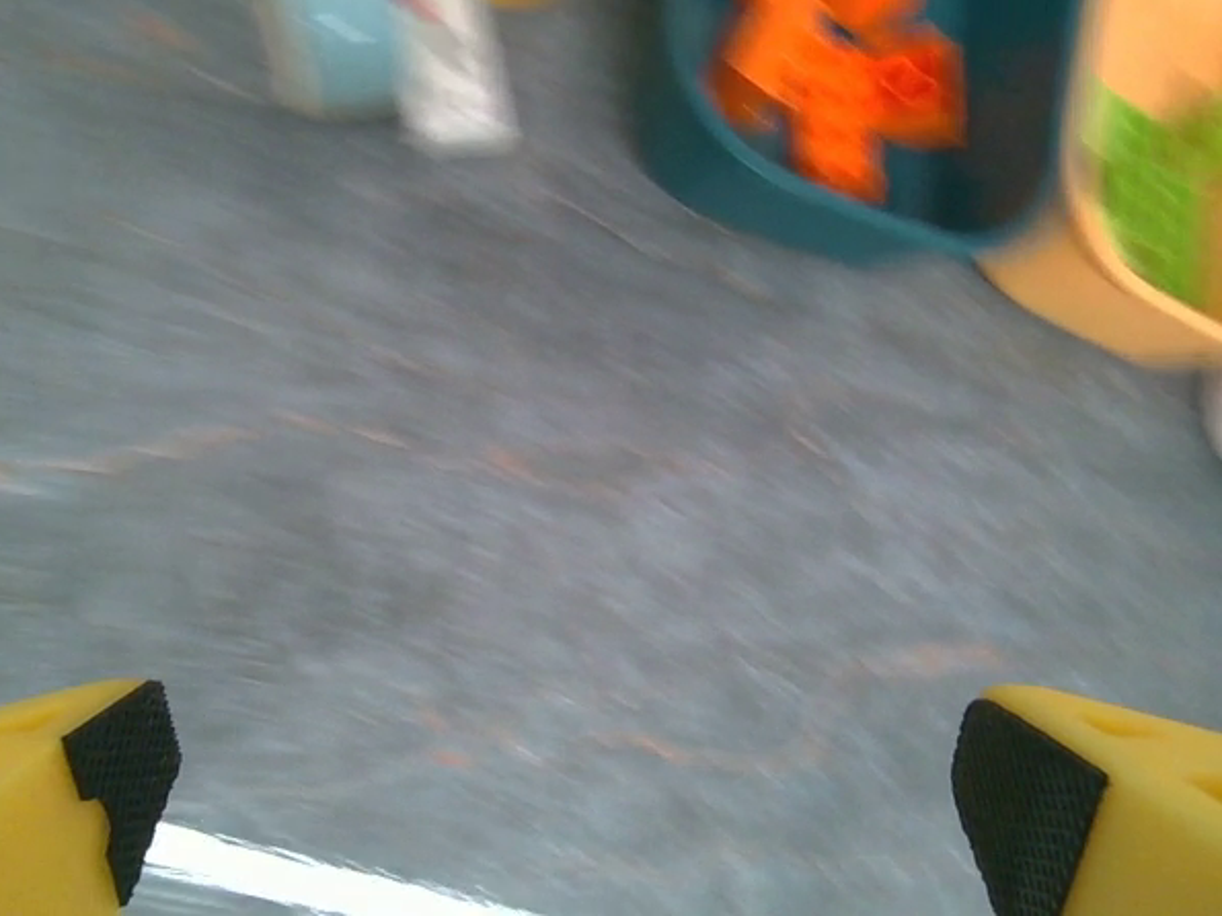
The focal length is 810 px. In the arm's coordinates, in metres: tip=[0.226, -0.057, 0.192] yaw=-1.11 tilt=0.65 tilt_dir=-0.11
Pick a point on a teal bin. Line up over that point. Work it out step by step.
Teal bin: at (1025, 54)
Spot straight below the gripper: (358, 576)
Gap right in the image ≈ 0.256 m
Gap up in the image ≈ 0.201 m
Image right, in the arm's axes = (cos(yaw), sin(yaw)) = (cos(-1.11), sin(-1.11)) = (0.445, -0.896)
Image up, in the arm's axes = (-sin(yaw), cos(yaw)) = (0.896, 0.445)
Move = gap right · image right + gap up · image up = 0.256 · (0.445, -0.896) + 0.201 · (0.896, 0.445) = (0.294, -0.140) m
Target = tip + move = (0.226, -0.057) + (0.294, -0.140) = (0.520, -0.197) m
Distance to move = √(0.294² + (-0.140)²) = 0.326 m
Lined up to begin with (within 0.02 m)? 0.326 ≥ 0.02, so no
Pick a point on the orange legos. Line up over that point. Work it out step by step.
Orange legos: at (832, 42)
Spot straight below the gripper: (358, 576)
Gap right in the image ≈ 0.192 m
Gap up in the image ≈ 0.214 m
Image right, in the arm's axes = (cos(yaw), sin(yaw)) = (cos(-1.11), sin(-1.11)) = (0.445, -0.896)
Image up, in the arm's axes = (-sin(yaw), cos(yaw)) = (0.896, 0.445)
Move = gap right · image right + gap up · image up = 0.192 · (0.445, -0.896) + 0.214 · (0.896, 0.445) = (0.277, -0.077) m
Target = tip + move = (0.226, -0.057) + (0.277, -0.077) = (0.503, -0.134) m
Distance to move = √(0.277² + (-0.077)²) = 0.288 m
Lined up to begin with (within 0.02 m)? 0.288 ≥ 0.02, so no
